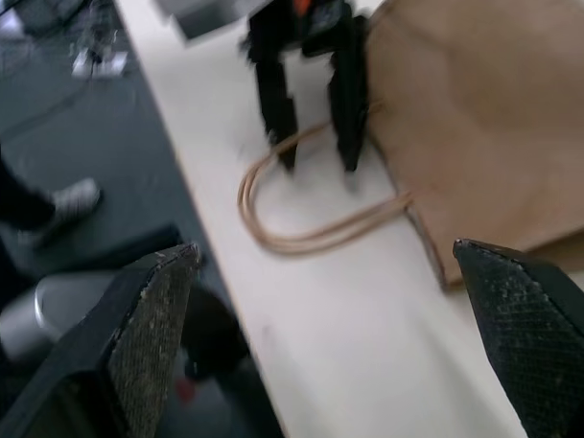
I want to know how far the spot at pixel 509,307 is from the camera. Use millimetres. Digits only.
77
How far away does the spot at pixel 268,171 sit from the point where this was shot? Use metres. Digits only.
0.247
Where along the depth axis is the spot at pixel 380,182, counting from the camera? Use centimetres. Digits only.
23.2
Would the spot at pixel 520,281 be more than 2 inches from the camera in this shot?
yes
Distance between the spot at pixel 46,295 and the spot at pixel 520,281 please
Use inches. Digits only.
15.3
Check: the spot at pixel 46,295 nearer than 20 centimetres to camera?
no
